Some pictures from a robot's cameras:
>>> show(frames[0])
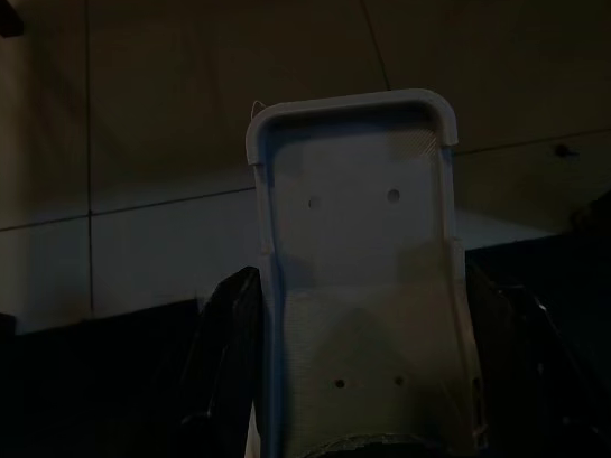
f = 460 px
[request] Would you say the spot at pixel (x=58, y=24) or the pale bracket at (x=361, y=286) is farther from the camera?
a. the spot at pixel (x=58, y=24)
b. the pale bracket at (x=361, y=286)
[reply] a
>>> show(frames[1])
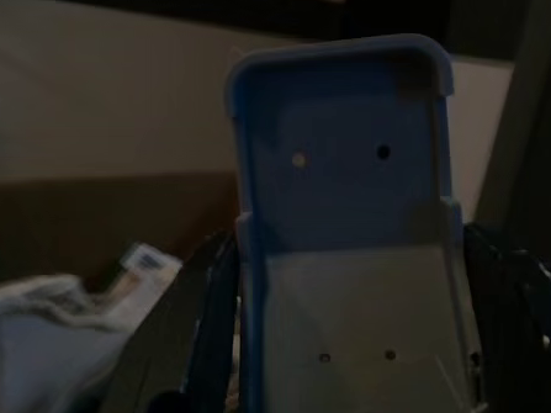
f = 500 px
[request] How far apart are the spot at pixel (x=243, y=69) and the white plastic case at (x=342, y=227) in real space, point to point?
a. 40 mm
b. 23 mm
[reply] a
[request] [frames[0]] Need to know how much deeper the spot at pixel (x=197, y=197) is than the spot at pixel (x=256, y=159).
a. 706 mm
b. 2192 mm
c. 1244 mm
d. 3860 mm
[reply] a
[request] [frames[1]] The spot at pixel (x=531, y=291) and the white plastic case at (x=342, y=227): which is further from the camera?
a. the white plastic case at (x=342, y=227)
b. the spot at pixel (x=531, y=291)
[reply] a
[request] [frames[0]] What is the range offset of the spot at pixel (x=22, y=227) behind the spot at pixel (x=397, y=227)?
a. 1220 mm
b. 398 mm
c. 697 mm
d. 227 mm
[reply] c
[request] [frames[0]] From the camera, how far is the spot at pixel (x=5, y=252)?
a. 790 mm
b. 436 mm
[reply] a
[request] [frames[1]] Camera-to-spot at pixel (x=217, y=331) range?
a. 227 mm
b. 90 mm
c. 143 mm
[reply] b
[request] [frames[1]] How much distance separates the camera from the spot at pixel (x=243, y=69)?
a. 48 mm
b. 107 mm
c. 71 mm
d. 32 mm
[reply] b
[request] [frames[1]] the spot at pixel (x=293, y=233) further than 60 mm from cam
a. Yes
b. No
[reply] a
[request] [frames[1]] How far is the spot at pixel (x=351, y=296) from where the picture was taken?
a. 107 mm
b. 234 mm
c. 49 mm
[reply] a
